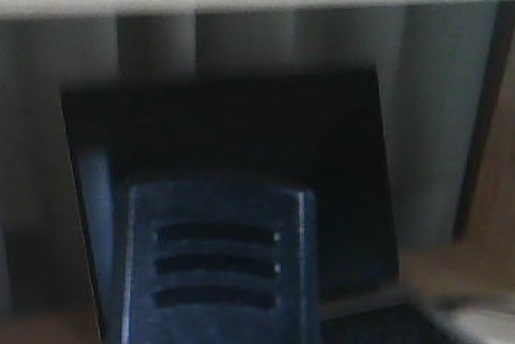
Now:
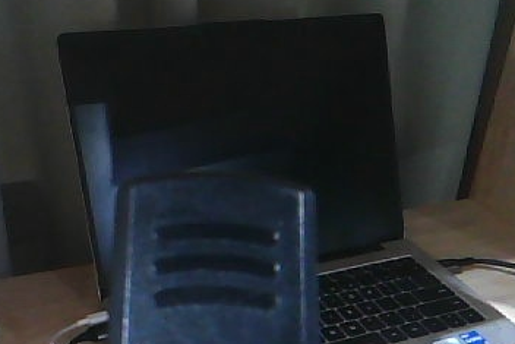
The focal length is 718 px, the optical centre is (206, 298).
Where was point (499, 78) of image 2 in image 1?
[488, 125]
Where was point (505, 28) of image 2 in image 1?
[493, 78]
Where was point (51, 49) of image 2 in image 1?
[56, 105]
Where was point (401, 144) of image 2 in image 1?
[395, 189]
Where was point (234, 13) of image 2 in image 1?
[231, 66]
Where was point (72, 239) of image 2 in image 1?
[73, 282]
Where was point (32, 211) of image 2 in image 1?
[35, 255]
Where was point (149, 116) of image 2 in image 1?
[149, 163]
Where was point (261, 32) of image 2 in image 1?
[256, 84]
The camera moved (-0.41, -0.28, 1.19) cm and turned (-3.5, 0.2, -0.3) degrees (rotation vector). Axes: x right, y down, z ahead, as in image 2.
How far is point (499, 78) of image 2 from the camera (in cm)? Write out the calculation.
In image 1: (488, 125)
Lens distortion: small
Without the rotation = (488, 125) rotated by (3.5, -0.2, 0.3) degrees = (491, 80)
Disparity in x = 491 - 499 = -8 px, too small to triangulate
Depth ≈ 77.0 cm
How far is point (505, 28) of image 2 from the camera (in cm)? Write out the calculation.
In image 1: (493, 78)
Lens distortion: small
Without the rotation = (493, 78) rotated by (3.5, -0.2, 0.3) degrees = (497, 31)
Disparity in x = 497 - 505 = -8 px, too small to triangulate
Depth ≈ 77.1 cm
